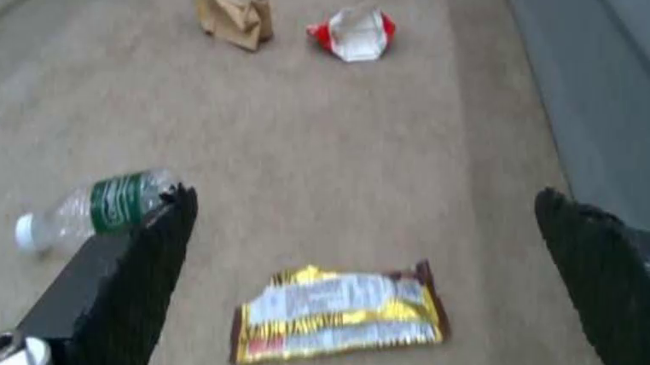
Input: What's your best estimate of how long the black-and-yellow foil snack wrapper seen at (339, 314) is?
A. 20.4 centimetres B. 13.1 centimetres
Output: A
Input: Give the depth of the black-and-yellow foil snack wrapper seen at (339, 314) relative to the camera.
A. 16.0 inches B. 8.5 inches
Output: A
